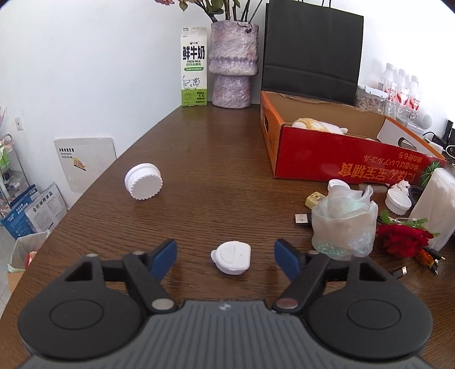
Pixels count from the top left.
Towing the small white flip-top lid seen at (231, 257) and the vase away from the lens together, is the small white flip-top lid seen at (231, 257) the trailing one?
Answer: yes
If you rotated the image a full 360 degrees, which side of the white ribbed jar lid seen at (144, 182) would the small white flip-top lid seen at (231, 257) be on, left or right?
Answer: right
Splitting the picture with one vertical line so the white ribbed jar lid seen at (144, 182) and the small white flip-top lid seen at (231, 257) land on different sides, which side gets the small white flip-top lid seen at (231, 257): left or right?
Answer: right
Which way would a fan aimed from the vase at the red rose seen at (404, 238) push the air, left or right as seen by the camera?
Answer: right
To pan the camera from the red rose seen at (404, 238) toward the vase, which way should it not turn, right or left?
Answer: right
